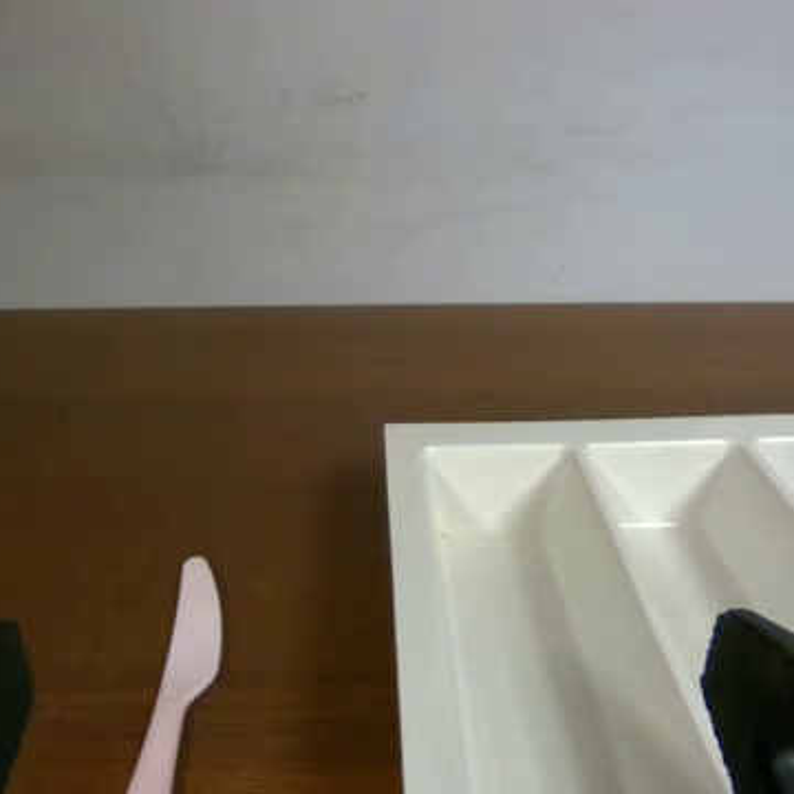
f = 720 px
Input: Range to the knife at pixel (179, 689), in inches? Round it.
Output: 11 in
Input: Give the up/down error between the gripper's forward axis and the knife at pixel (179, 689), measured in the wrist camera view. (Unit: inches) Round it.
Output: down by 6 in
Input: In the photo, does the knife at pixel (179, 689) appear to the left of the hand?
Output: yes
